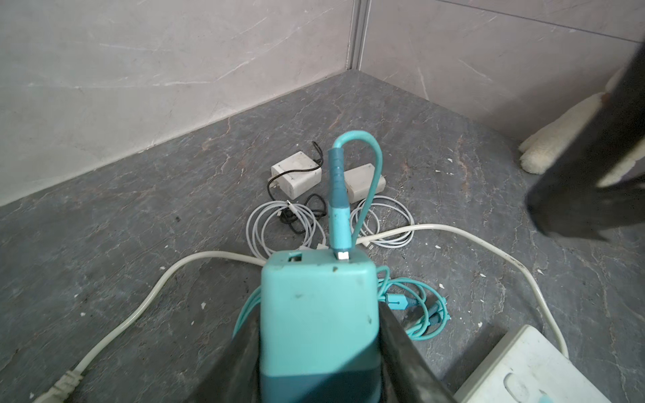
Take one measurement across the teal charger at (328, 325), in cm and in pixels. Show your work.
Real span ≈ 4.0 cm
Edge pixels: (260, 325), (378, 325)
Span in the image = 378 - 260 = 118 px
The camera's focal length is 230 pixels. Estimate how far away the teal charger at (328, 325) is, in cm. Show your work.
Depth = focal length · real span / span in the image = 230 · 4.0 / 118 = 7.8 cm
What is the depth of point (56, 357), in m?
0.20
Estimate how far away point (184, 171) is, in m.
0.36
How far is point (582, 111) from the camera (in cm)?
36.0
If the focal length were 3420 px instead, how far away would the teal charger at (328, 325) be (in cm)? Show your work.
Depth = focal length · real span / span in the image = 3420 · 4.0 / 118 = 115.9 cm
